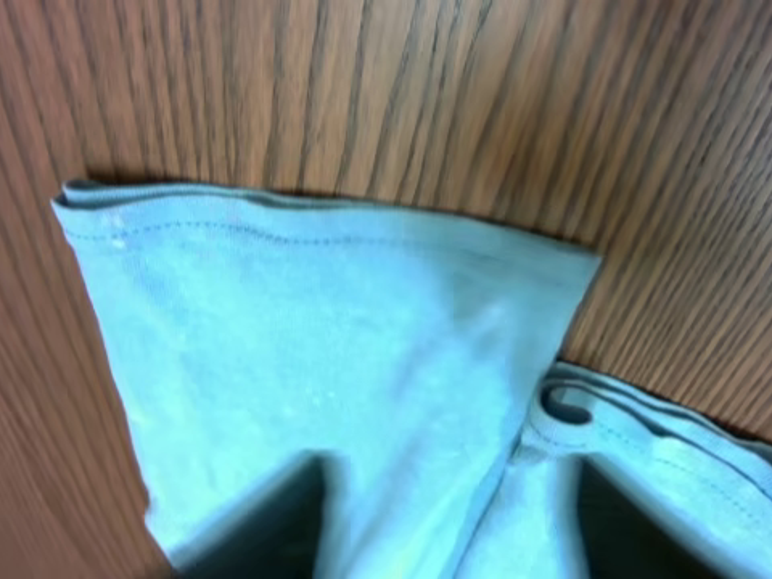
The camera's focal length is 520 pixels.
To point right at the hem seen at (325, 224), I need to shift 33 mm to the left and 28 mm up.
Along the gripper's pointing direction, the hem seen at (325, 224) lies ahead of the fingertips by 62 mm.
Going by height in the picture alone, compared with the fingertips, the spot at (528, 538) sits lower.
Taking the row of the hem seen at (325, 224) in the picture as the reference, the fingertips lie below it.
